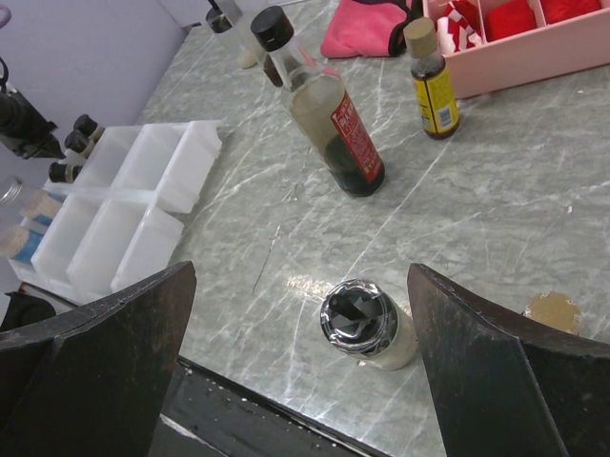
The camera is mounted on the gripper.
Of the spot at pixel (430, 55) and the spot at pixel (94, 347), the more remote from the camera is the spot at pixel (430, 55).
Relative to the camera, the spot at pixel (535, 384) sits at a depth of 0.063 meters.
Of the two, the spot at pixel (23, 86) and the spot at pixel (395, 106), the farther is the spot at pixel (23, 86).
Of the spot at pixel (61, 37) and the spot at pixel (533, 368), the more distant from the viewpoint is the spot at pixel (61, 37).
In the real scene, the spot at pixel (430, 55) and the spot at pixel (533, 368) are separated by 0.381 meters, point to point.
